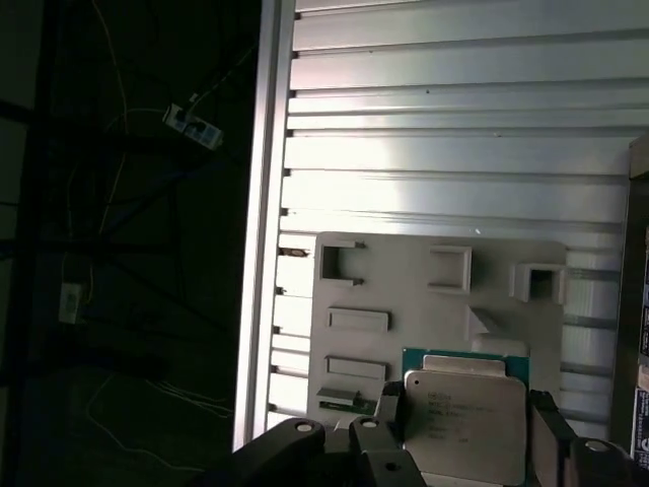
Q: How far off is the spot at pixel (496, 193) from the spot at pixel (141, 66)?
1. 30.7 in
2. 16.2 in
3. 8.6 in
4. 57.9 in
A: 4
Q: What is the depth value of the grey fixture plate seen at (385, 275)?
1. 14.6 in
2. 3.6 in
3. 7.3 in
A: 1
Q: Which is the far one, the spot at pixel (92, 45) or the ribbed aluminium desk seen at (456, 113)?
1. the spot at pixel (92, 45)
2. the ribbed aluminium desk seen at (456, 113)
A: 1
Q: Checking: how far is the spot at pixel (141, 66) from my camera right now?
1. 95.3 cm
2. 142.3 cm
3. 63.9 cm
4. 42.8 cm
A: 2
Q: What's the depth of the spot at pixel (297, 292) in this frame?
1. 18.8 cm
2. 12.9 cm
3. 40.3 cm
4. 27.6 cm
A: 3
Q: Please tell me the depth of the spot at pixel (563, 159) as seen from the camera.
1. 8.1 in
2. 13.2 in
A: 2
